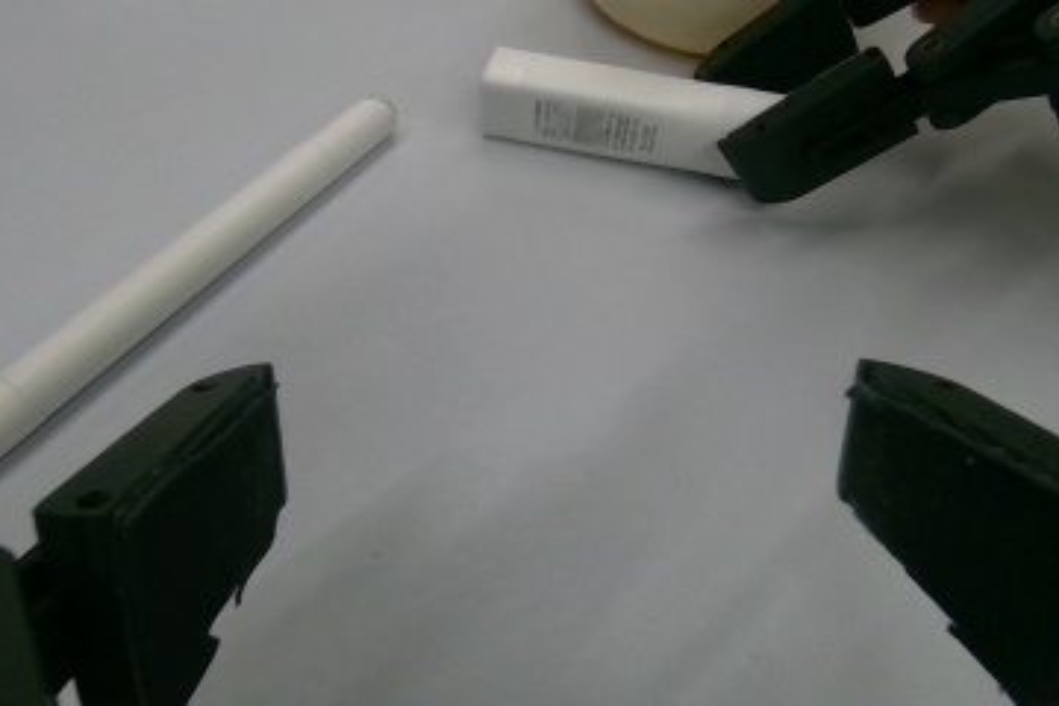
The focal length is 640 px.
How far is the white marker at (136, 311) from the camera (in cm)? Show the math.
Actual size ≈ 1.3 cm
Edge pixels: (115, 285), (152, 332)
Apparent size = sqrt((152 - 115)^2 + (332 - 285)^2) = 60 px
Depth = focal length * actual size / apparent size = 640 * 1.3 / 60 = 13.9 cm
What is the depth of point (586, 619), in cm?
11.9
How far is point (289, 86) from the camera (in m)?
0.204
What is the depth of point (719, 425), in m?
0.143
